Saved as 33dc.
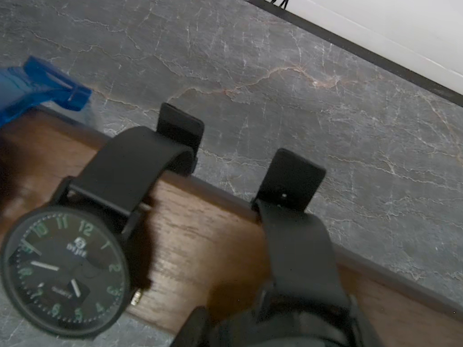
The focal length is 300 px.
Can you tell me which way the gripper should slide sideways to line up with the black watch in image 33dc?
left
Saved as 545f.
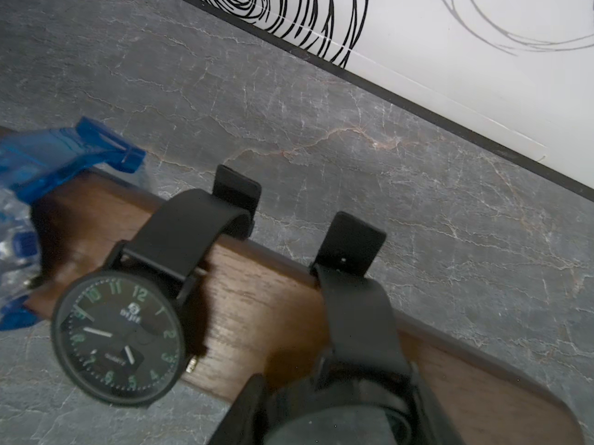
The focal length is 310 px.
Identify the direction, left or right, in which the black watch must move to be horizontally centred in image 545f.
right
